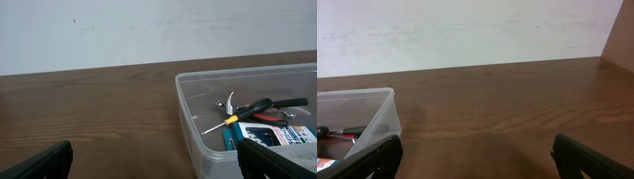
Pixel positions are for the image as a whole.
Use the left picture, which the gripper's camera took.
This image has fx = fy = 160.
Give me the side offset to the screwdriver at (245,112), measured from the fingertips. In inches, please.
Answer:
My estimate is 6.7in right.
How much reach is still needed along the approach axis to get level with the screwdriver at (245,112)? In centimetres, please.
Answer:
Roughly 19.1cm ahead of the tips.
